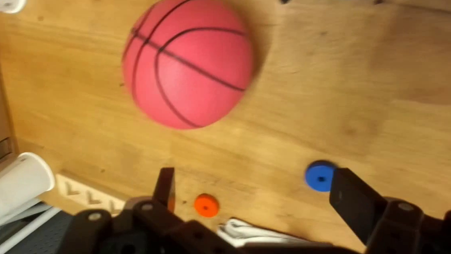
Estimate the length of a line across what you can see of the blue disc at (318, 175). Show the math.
True size ≈ 3.7 cm
Opposite edges: (315, 190), (323, 160)
Size in pixels = √((323 - 315)² + (190 - 160)²) = 31 px
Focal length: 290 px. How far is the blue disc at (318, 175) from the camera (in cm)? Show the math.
Distance = focal length · true size / size in pixels = 290 · 3.7 / 31 = 34.6 cm
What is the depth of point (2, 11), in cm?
39.8
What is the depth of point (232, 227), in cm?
43.2
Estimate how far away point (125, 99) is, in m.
0.41
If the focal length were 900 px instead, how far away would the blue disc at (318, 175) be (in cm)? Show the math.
Distance = focal length · true size / size in pixels = 900 · 3.7 / 31 = 107.4 cm
